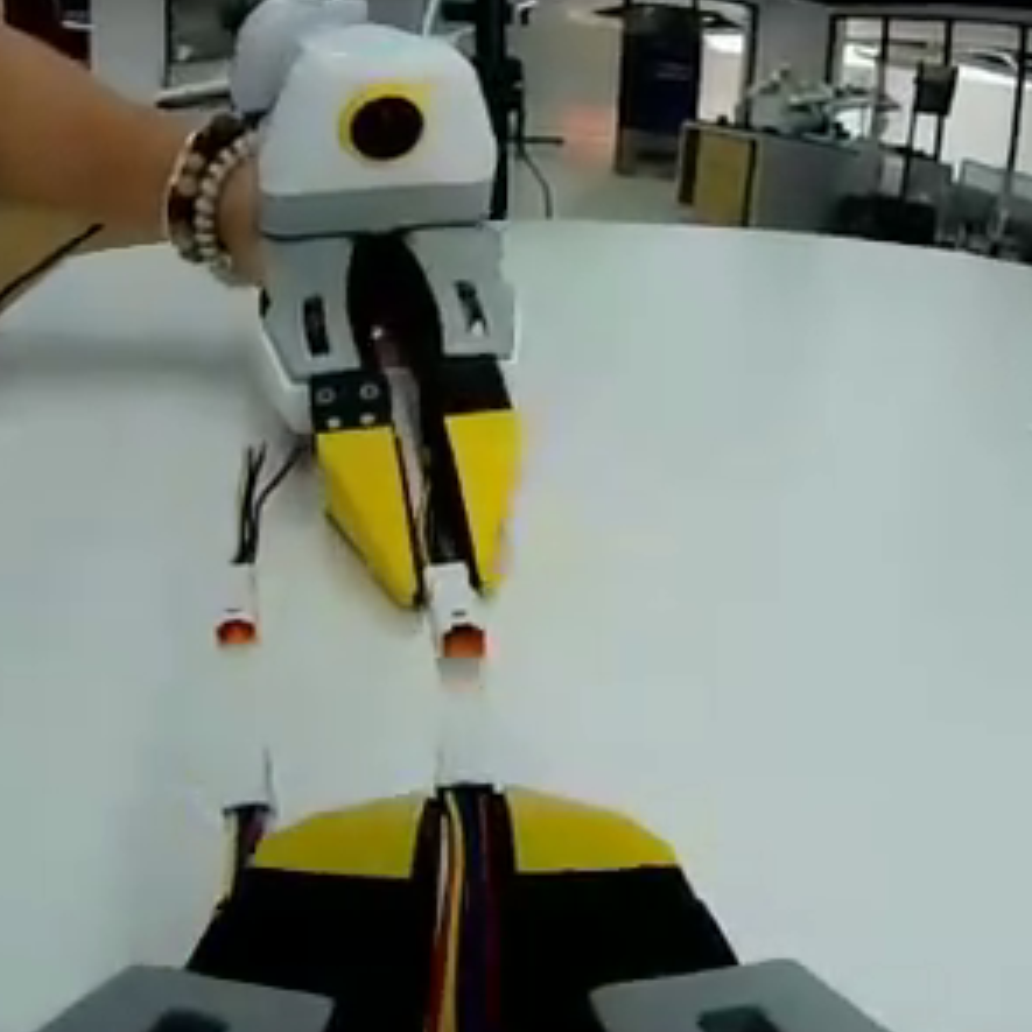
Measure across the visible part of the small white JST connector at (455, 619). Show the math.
Actual size ~ 2.4 cm
Endpoints: (441, 564), (465, 659)
Size in pixels = sqrt((465 - 441)**2 + (659 - 564)**2) = 98 px
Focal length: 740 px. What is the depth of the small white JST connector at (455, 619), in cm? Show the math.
Depth = focal length * actual size / size in pixels = 740 * 2.4 / 98 = 18.1 cm
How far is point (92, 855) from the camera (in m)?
0.118
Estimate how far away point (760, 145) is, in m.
4.007
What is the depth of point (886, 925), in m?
0.101
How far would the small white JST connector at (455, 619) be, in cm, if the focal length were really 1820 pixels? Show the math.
Depth = focal length * actual size / size in pixels = 1820 * 2.4 / 98 = 44.6 cm
